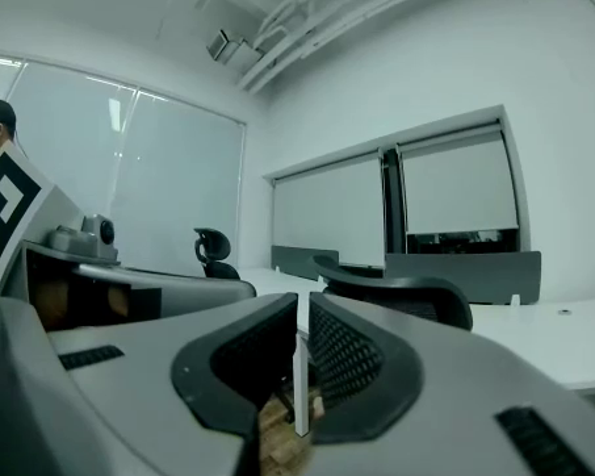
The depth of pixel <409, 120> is 97 centimetres.
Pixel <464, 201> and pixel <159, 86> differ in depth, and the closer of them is pixel <464, 201>.
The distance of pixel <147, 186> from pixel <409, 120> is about 201 centimetres.
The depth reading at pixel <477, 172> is 87 centimetres.
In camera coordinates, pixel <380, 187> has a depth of 130 centimetres.
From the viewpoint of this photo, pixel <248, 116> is 194 centimetres away.
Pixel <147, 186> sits 140 centimetres from the camera.
